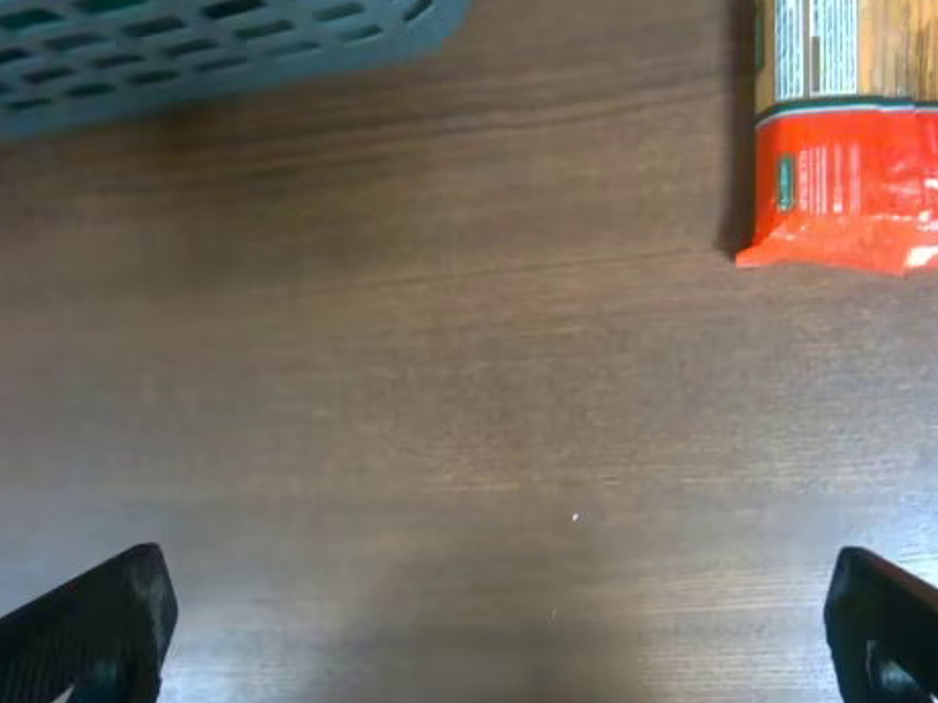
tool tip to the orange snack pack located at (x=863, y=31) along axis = 23.4 centimetres
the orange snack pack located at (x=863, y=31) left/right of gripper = Right
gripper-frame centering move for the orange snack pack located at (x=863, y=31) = Right: 15.1 centimetres / up: 7.4 centimetres
